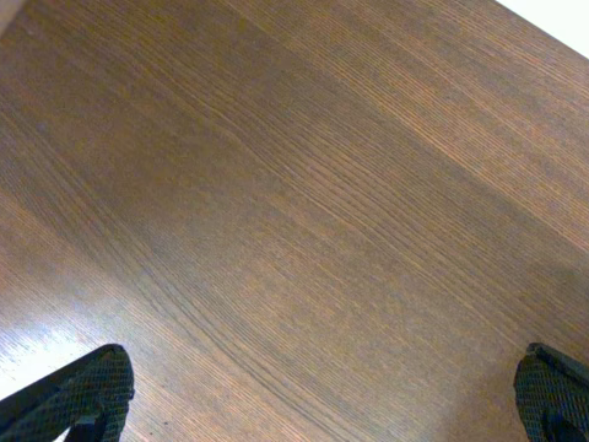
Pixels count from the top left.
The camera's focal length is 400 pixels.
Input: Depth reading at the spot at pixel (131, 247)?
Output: About 0.396 metres
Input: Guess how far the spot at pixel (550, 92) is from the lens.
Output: About 0.346 metres
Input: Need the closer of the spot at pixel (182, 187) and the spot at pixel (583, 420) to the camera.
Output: The spot at pixel (583, 420)
